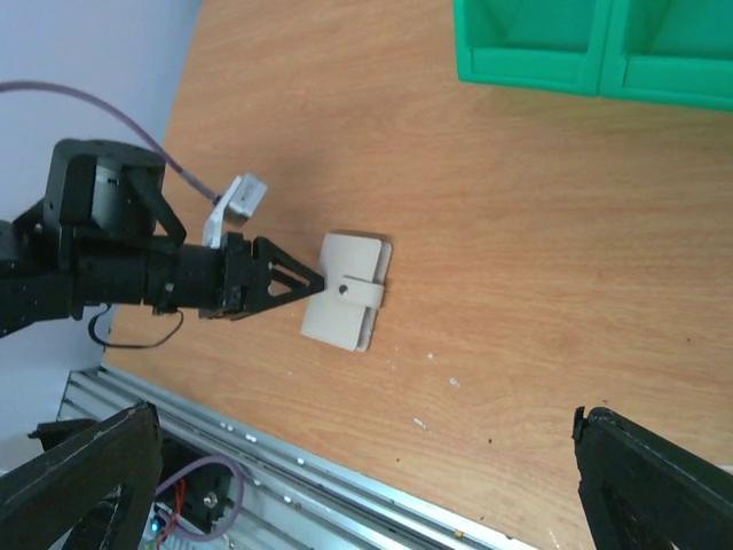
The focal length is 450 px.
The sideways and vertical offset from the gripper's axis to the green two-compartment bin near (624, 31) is 17 centimetres to the right and 9 centimetres up.
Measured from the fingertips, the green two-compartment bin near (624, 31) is 32 centimetres away.
